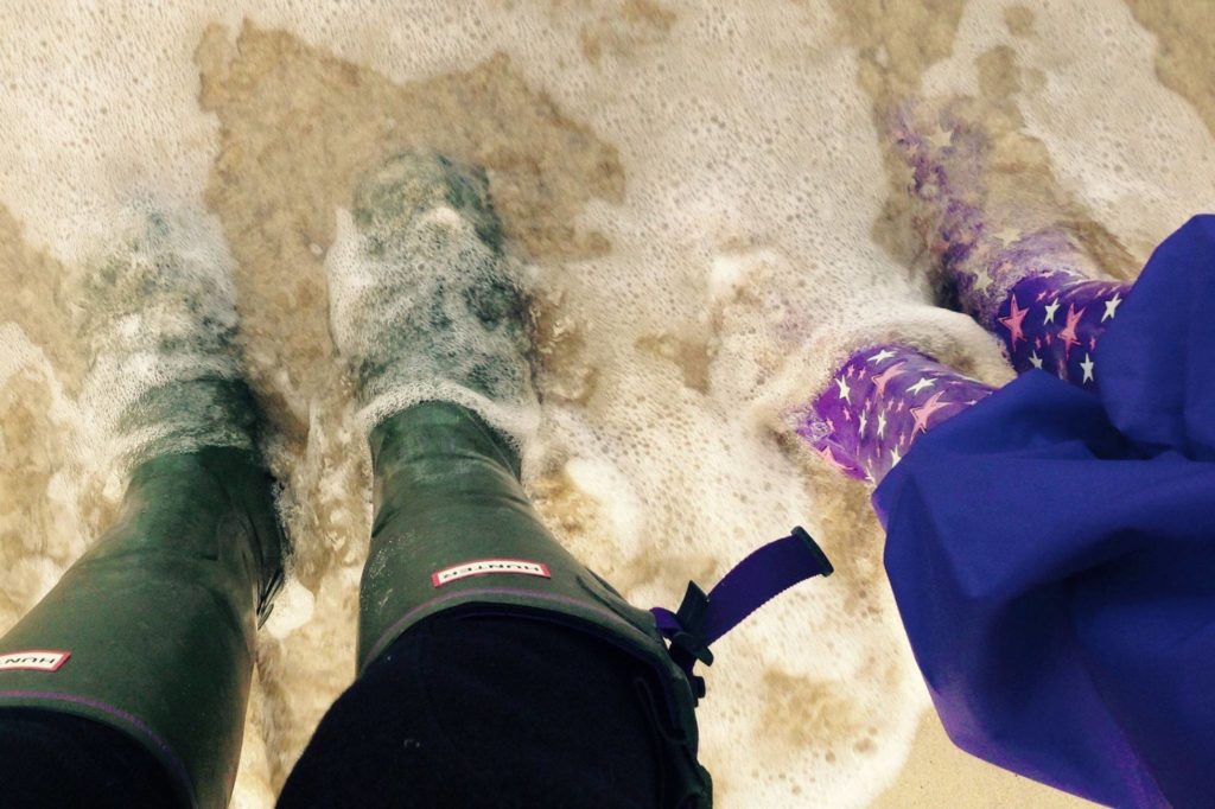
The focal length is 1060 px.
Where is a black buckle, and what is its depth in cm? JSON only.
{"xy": [692, 638], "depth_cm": 41.3}
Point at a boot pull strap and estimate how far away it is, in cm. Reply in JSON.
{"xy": [736, 599], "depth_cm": 44.0}
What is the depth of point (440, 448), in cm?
48.5
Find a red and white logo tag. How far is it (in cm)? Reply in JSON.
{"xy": [489, 569], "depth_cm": 37.8}
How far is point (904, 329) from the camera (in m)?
0.588
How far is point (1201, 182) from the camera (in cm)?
65.3
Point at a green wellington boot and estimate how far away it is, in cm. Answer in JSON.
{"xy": [465, 437], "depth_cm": 50.0}
